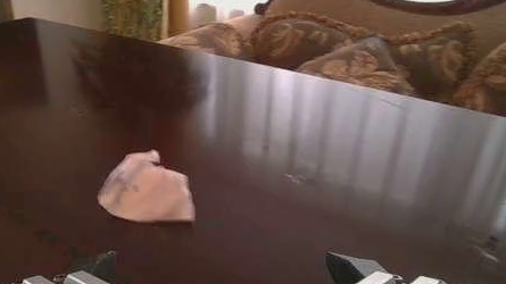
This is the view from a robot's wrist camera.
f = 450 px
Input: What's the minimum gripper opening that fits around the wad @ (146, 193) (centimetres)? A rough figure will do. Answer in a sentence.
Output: The real-world width of the wad @ (146, 193) is close to 6 centimetres.
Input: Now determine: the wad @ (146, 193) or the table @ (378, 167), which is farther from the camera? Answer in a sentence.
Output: Between the wad @ (146, 193) and the table @ (378, 167), the one lying at greater depth is the table.
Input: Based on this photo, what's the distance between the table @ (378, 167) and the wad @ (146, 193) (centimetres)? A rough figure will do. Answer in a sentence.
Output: The table @ (378, 167) and the wad @ (146, 193) sit about 18 centimetres from each other.
